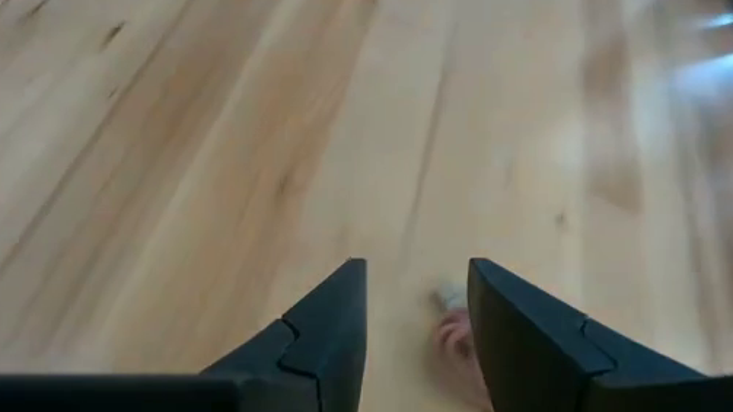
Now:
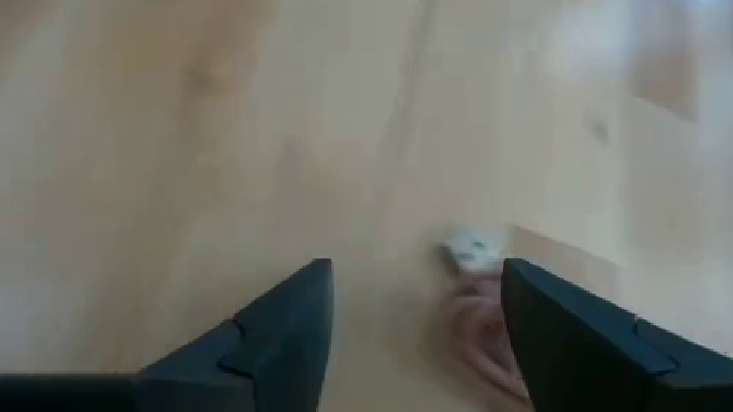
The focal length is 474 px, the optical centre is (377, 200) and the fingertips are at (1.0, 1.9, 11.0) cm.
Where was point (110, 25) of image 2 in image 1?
[232, 158]
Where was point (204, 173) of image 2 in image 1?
[283, 249]
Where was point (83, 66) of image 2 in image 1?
[217, 185]
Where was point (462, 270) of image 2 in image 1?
[447, 307]
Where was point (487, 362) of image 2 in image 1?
[465, 376]
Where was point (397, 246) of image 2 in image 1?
[403, 293]
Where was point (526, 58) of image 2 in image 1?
[507, 170]
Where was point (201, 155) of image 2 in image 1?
[281, 237]
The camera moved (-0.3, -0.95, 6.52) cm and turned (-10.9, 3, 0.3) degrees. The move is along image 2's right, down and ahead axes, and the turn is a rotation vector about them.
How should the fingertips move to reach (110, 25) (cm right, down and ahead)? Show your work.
Match in image 1: (232, 158)
Lens distortion: small
Corrected for the turn = (232, 158) rotated by (10.9, -3, -0.3) degrees = (198, 64)
Parallax in x = 198 − 110 = 88 px
Pixels from centre = 198 − 377 = -179 px
Depth = (focal length × move right − pixels from centre × move ahead) / parallax = (474 × (-0.3) − (-179) × 6.52) / 88 = (-142.2 − (-1167.08)) / 88 = 1024.88 / 88 = 11.6 cm
Right of the camera = (x − centre x) × depth / focal length = (110 − 377) × 11.6 / 474 = -6.5 cm
Down from the camera = (y − centre y) × depth / focal length = (25 − 200) × 11.6 / 474 = -4.3 cm
Offset = (right, down, depth) − fingertips = (-6.5, -4.3, 11.6) − (1.0, 1.9, 11.0) = (-7.5, -6.2, 0.6) cm
Would closing now pinch that exact spot? no
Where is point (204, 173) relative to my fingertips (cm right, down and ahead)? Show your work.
Match in image 1: (283, 249)
Lens distortion: small
Corrected for the turn = (283, 249) rotated by (10.9, -3, -0.3) degrees = (257, 159)
Parallax in x = 257 − 204 = 53 px
Pixels from centre = 257 − 377 = -120 px
Depth = (focal length × move right − pixels from centre × move ahead) / parallax = (474 × (-0.3) − (-120) × 6.52) / 53 = (-142.2 − (-782.4)) / 53 = 640.2 / 53 = 12.1 cm
Right of the camera = (x − centre x) × depth / focal length = (204 − 377) × 12.1 / 474 = -4.4 cm
Down from the camera = (y − centre y) × depth / focal length = (173 − 200) × 12.1 / 474 = -0.7 cm
Offset = (right, down, depth) − fingertips = (-4.4, -0.7, 12.1) − (1.0, 1.9, 11.0) = (-5.4, -2.6, 1.1) cm
Would closing now pinch that exact spot? no
